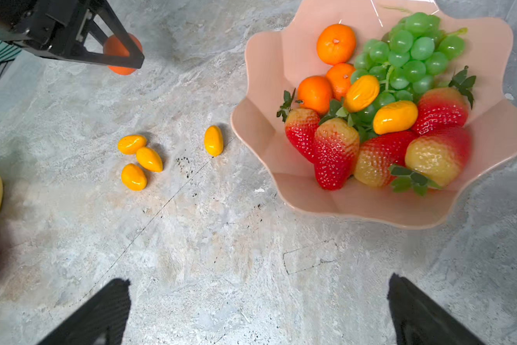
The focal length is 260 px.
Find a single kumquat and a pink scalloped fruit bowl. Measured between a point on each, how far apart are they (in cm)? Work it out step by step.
Single kumquat: at (213, 140), depth: about 31.2 cm
Pink scalloped fruit bowl: at (491, 138), depth: about 20.9 cm
Gap across the image: about 23.8 cm
Depth gap = 31.2 - 20.9 = 10.3 cm
Total distance = sqrt(gap across the image^2 + depth gap^2) = sqrt(23.8^2 + 10.3^2) = 25.9 cm
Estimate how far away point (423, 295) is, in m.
0.087
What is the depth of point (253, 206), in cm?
29.2
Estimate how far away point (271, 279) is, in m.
0.260
